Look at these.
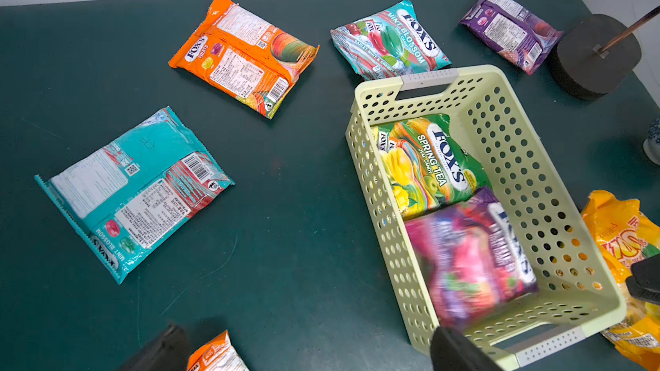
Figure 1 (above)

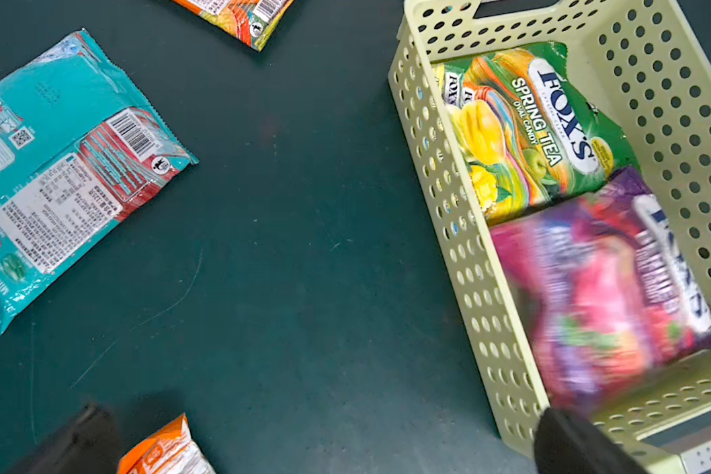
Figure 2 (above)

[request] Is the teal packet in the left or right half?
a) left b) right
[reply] a
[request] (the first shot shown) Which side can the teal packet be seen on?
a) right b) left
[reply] b
